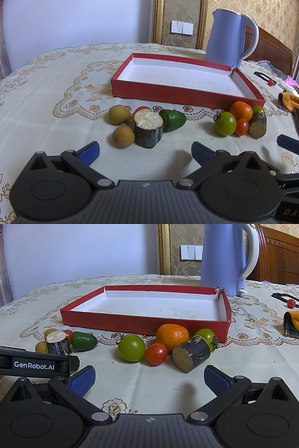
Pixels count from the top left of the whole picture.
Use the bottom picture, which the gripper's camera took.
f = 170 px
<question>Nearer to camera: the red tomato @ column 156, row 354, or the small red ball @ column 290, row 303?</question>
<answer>the red tomato</answer>
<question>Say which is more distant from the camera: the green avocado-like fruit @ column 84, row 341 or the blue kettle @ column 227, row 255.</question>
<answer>the blue kettle</answer>
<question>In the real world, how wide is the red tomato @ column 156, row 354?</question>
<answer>2.8cm</answer>
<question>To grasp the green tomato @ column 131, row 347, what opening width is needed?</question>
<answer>3.4cm</answer>
